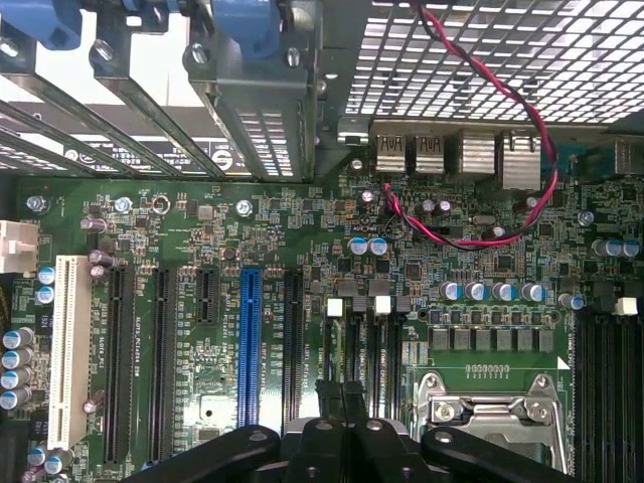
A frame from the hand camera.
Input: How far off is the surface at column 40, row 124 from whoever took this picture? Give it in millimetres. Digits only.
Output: 120
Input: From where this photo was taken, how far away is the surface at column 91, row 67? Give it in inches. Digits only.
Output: 3.5
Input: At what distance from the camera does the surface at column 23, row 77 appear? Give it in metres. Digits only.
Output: 0.088
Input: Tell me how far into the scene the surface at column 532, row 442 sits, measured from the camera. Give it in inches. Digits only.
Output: 7.4
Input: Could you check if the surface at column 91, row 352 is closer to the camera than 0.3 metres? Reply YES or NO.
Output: YES
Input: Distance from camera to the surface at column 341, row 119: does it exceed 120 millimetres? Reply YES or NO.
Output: YES
